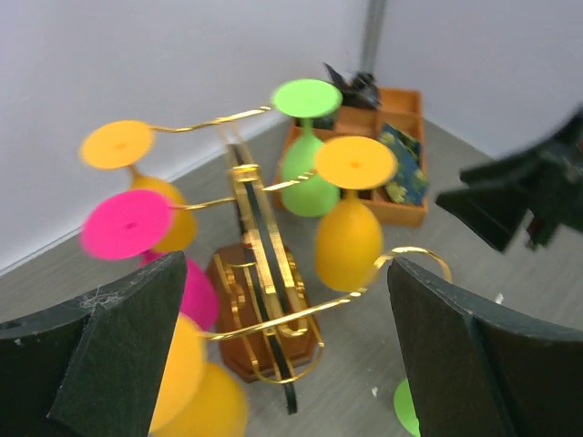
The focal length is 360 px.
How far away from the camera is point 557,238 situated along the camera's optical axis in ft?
1.957

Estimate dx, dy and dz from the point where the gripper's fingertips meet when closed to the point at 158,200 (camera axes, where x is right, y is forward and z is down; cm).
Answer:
(-11.3, 16.1, -3.4)

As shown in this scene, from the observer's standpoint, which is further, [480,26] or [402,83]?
[402,83]

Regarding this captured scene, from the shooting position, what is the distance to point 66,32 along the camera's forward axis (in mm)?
461

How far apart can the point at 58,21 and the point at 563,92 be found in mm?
788

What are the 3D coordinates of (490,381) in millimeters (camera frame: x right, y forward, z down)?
(42, 74, 34)

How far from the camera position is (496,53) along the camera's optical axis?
0.662m

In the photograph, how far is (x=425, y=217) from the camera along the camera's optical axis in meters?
0.629

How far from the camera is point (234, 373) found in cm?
47.7

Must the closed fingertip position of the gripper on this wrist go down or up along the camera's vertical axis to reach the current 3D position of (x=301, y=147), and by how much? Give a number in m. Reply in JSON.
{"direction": "up", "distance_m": 0.108}

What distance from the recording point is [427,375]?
0.348 ft

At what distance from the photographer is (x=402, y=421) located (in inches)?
17.11

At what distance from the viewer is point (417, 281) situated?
0.115 meters

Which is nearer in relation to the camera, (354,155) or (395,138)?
(354,155)

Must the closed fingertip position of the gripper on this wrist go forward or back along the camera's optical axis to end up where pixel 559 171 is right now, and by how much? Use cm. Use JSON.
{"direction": "forward", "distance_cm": 9.2}

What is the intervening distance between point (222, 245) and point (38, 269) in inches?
11.94

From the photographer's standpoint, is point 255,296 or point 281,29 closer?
point 255,296

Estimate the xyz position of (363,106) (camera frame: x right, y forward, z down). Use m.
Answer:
(0.147, 0.733, -0.235)

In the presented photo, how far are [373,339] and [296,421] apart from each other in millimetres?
150

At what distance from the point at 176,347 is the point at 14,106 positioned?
1.484 ft

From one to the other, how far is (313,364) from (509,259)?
1.192ft

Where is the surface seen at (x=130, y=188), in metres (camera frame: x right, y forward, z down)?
(-0.188, 0.415, -0.037)

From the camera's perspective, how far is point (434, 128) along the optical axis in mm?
777

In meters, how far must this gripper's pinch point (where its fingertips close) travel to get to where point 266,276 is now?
0.119

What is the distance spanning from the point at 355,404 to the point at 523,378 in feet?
1.446

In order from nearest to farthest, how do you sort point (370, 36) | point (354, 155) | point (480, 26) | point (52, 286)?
point (354, 155), point (52, 286), point (480, 26), point (370, 36)

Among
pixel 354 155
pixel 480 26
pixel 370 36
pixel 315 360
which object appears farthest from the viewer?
pixel 370 36
